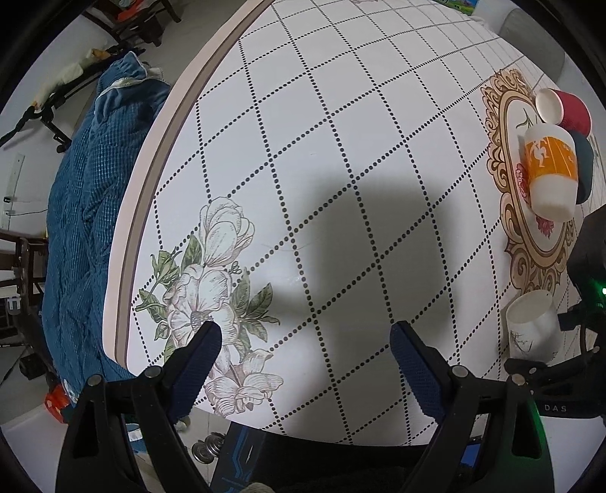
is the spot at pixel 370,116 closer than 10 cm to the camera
no
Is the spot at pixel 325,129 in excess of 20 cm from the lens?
no
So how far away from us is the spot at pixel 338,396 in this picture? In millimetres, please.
165
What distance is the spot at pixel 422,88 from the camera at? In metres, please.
0.163
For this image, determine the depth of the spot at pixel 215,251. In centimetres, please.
17.1
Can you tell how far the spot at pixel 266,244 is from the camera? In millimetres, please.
169
